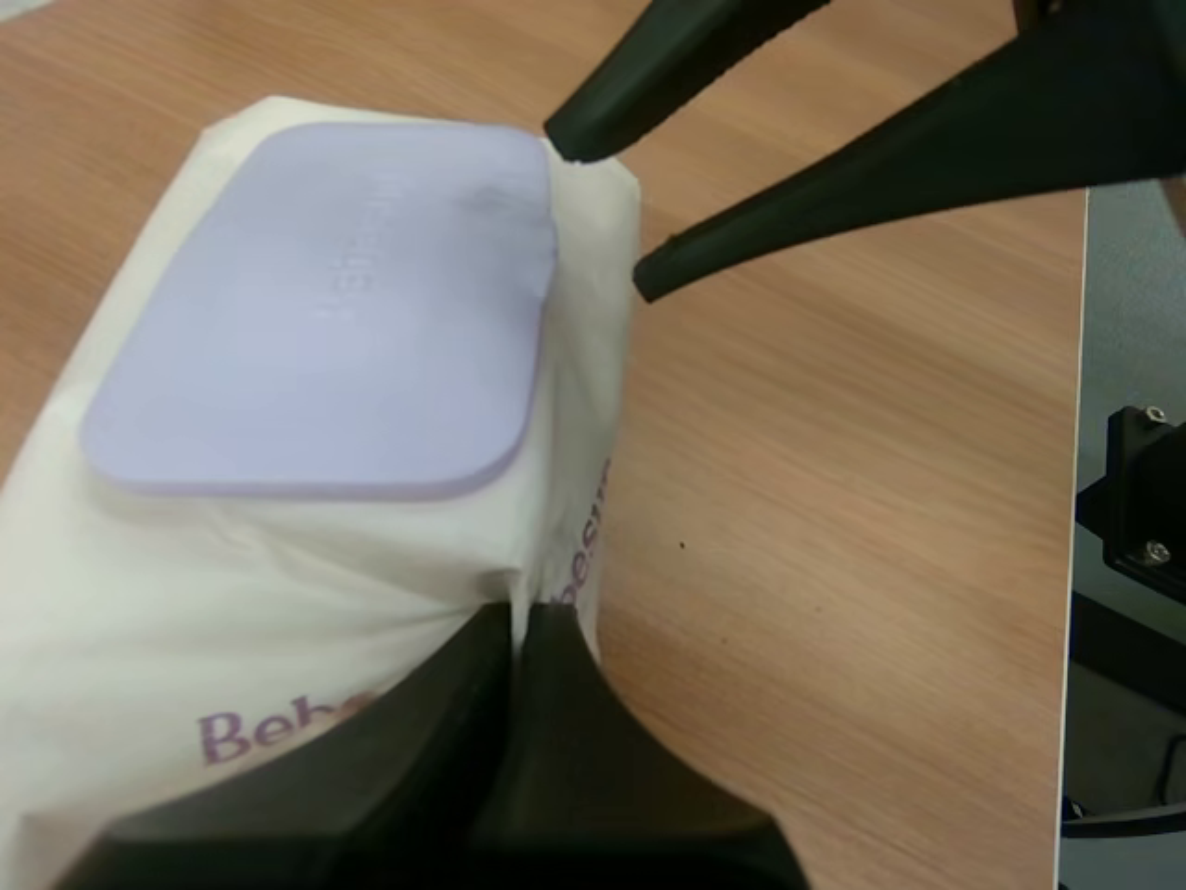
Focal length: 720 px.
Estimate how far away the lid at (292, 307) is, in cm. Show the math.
Real size ~ 7.2 cm
Endpoints: (146, 304), (541, 314)
Apparent size = sqrt((541 - 146)**2 + (314 - 304)**2) = 395 px
Distance from the camera = focal length * real size / apparent size = 720 * 7.2 / 395 = 13.1 cm
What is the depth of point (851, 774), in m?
0.189
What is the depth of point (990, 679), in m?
0.212
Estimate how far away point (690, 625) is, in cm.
20.2
